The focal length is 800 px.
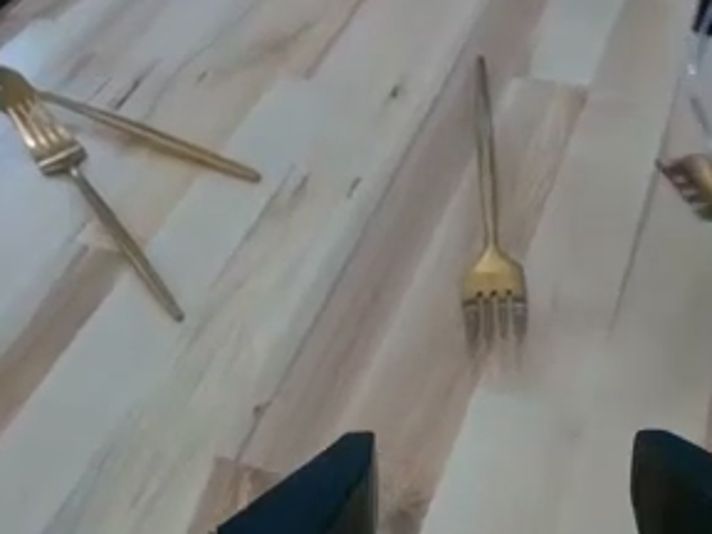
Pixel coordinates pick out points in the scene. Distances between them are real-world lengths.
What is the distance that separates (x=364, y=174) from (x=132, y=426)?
0.550ft

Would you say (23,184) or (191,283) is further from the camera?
(23,184)

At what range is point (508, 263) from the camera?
35.2 cm

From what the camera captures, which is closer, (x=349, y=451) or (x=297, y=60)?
(x=349, y=451)

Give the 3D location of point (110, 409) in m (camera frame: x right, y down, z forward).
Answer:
(-0.100, 0.059, 0.334)

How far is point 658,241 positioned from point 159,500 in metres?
0.236

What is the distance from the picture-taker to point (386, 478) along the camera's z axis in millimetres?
291

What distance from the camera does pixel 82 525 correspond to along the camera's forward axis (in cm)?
29.8

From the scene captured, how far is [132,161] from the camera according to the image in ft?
1.461

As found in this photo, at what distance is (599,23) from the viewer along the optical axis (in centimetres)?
47.3

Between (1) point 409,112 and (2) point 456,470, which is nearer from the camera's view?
(2) point 456,470

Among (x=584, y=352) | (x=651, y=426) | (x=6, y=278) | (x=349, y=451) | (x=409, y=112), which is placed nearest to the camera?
(x=349, y=451)

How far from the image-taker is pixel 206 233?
0.398 m

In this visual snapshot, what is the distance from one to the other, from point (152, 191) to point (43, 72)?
0.150 m

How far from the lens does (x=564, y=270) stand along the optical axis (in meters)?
0.347

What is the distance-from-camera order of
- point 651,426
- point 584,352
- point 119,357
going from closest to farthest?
point 651,426 → point 584,352 → point 119,357

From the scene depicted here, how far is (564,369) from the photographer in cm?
31.2

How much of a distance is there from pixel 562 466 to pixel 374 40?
11.89 inches

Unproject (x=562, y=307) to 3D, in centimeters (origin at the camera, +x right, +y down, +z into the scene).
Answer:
(8.8, 1.7, 33.3)

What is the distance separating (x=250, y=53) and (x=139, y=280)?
18.4cm

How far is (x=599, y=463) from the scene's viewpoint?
0.281 meters

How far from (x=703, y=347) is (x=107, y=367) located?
0.247 meters

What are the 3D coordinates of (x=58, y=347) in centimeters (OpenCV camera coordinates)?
(-12.9, 3.6, 36.1)
